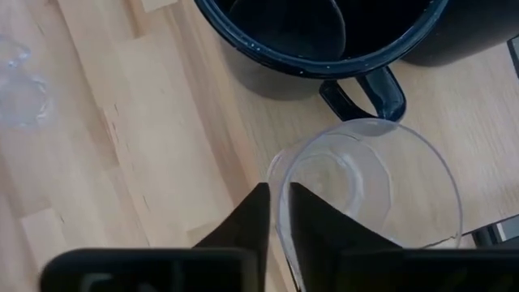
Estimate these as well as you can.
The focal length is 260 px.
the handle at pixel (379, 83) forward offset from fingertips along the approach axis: 21 millimeters
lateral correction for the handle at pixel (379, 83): right
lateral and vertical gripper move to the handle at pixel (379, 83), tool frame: 42 millimeters right / 42 millimeters up
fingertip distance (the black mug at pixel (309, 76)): 47 millimeters
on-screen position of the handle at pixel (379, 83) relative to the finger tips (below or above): above
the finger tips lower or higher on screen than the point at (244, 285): higher
